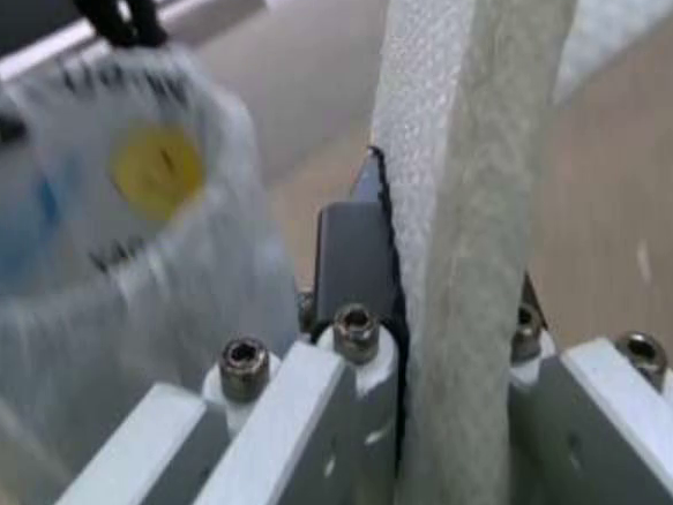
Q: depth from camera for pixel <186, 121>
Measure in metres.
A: ~0.449 metres.
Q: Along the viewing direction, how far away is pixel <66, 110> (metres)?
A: ~0.440 metres.
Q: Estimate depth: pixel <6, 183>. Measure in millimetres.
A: ~418 millimetres.
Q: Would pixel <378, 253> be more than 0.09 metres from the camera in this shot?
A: Yep.
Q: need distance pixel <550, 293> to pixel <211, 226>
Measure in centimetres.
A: ~36.1 centimetres.
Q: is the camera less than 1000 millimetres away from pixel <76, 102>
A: Yep.
